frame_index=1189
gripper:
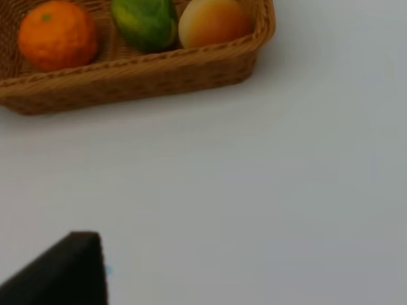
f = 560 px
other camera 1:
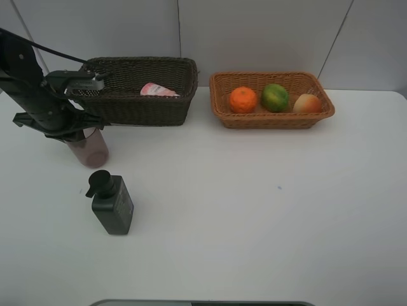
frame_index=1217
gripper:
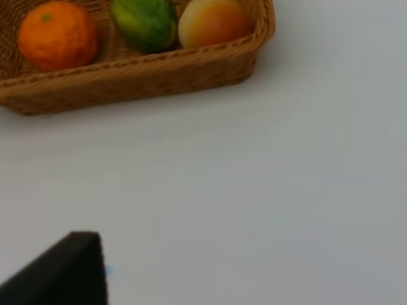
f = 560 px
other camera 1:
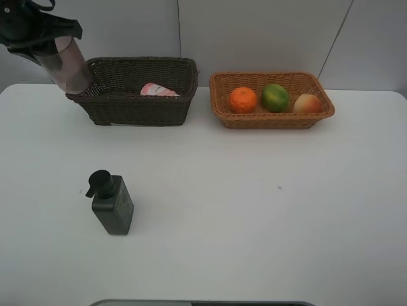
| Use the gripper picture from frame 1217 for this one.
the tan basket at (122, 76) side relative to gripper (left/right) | Left. |
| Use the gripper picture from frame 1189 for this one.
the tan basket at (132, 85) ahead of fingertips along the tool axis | 0.399 m. |
